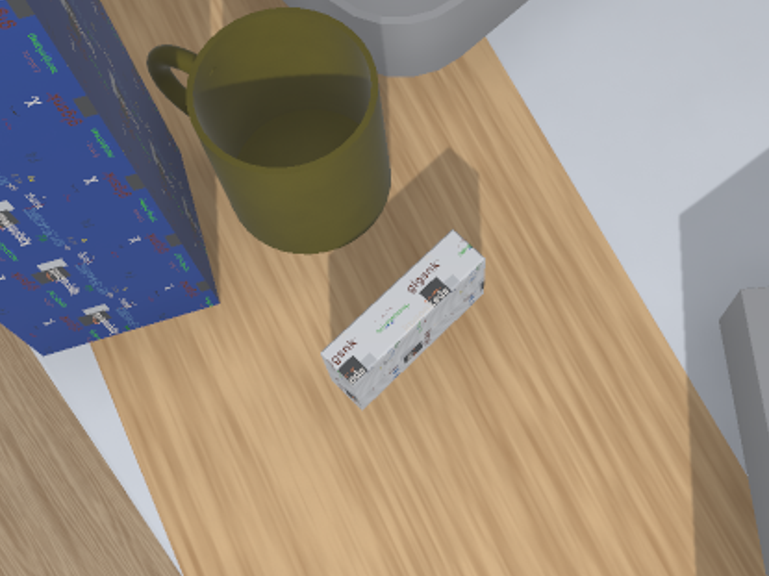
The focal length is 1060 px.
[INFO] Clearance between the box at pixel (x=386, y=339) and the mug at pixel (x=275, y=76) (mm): 44
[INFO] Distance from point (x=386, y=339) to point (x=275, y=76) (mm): 146
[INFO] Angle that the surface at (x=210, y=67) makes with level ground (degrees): 89
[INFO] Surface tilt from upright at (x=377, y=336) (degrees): 90
